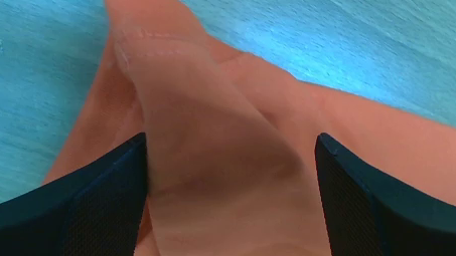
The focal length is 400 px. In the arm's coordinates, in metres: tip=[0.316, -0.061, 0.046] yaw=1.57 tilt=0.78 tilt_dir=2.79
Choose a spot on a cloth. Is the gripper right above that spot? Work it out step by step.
Cloth: at (233, 254)
Spot straight below the gripper: (228, 140)
Gap right in the image ~ 0.007 m
Gap up in the image ~ -0.060 m
Image right, in the arm's axes = (cos(yaw), sin(yaw)) = (cos(1.57), sin(1.57)) = (0.001, 1.000)
Image up, in the arm's axes = (-sin(yaw), cos(yaw)) = (-1.000, 0.001)
Move = gap right * image right + gap up * image up = 0.007 * (0.001, 1.000) + (-0.060) * (-1.000, 0.001) = (0.060, 0.007) m
Target = tip + move = (0.316, -0.061) + (0.060, 0.007) = (0.376, -0.054) m
Distance to move = sqrt(0.060**2 + 0.007**2) = 0.060 m
Lined up (within 0.02 m)? 0.060 >= 0.02, so no
